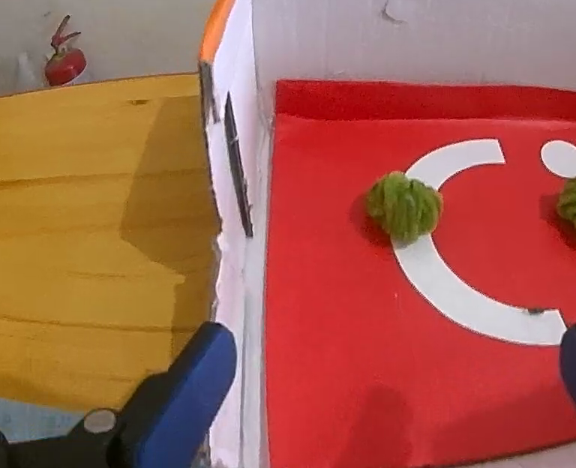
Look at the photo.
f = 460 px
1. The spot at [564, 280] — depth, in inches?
7.7
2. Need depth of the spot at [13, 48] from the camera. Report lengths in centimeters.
115.7
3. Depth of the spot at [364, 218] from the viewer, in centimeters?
23.2
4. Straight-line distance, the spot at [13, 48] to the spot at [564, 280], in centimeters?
150.2
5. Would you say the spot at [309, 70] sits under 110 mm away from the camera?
nope
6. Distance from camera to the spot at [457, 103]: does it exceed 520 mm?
nope
